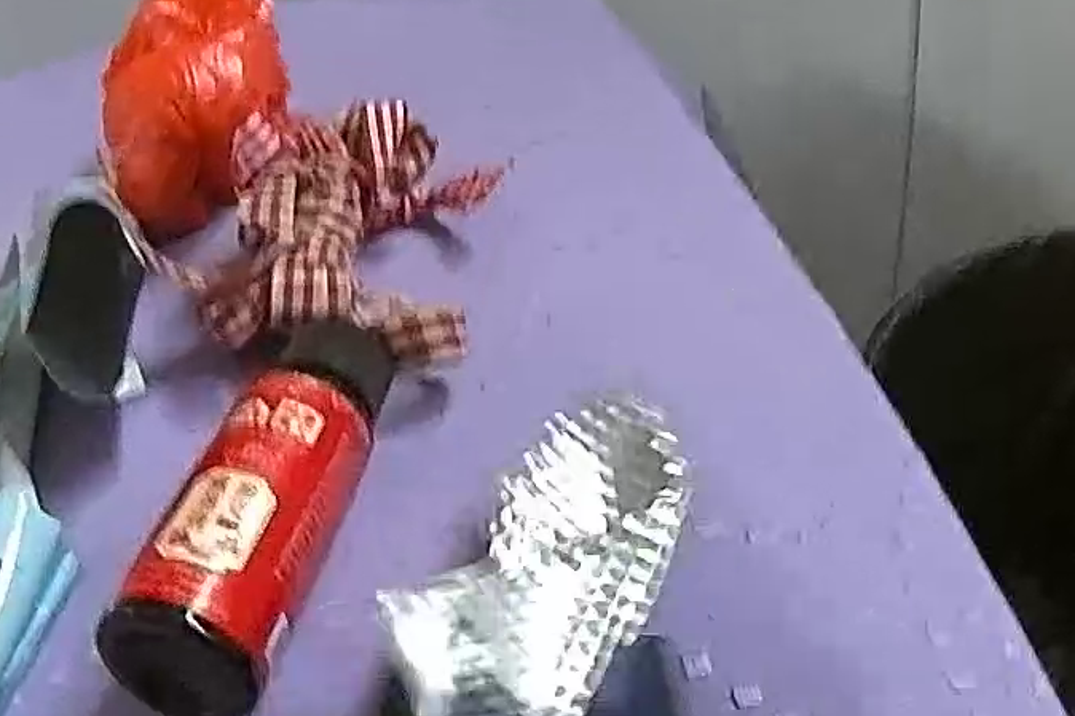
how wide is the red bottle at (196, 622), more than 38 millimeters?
no
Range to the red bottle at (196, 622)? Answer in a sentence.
The camera sees the red bottle at (196, 622) at a depth of 11.3 centimeters.
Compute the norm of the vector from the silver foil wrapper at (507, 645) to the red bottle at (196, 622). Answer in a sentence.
The red bottle at (196, 622) lies at a distance from the silver foil wrapper at (507, 645) of about 3.8 centimeters.
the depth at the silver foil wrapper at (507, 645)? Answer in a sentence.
Measured from the camera, the silver foil wrapper at (507, 645) is 11.5 centimeters away.
